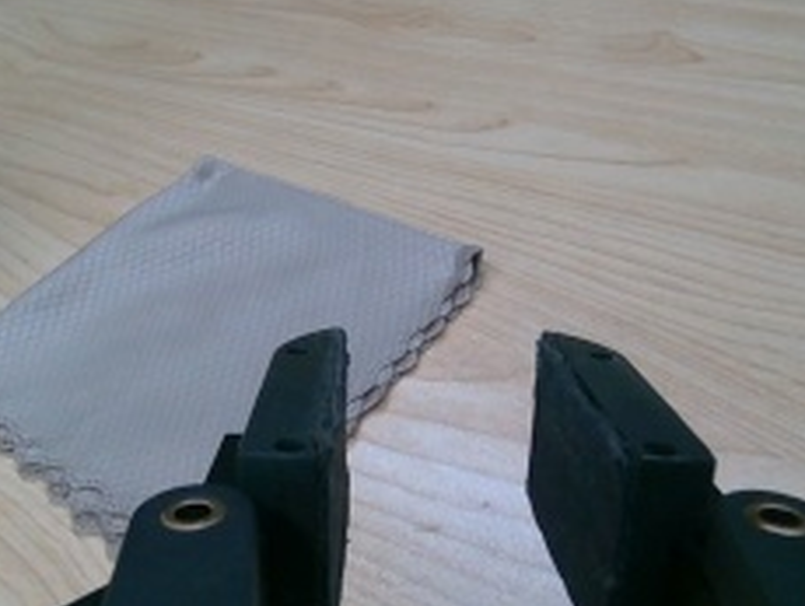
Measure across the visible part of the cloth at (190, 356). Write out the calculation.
Real span: about 12.8 cm
Opposite edges: (34, 476), (379, 213)
Span in pixels = sqrt((379 - 34)^2 + (476 - 213)^2) = 434 px
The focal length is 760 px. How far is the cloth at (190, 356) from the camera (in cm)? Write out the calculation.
Depth = focal length * real span / span in pixels = 760 * 12.8 / 434 = 22.4 cm
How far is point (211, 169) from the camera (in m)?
0.281
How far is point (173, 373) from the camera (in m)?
0.222
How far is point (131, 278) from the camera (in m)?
0.250
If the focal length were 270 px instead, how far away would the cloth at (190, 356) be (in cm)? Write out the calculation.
Depth = focal length * real span / span in pixels = 270 * 12.8 / 434 = 8.0 cm
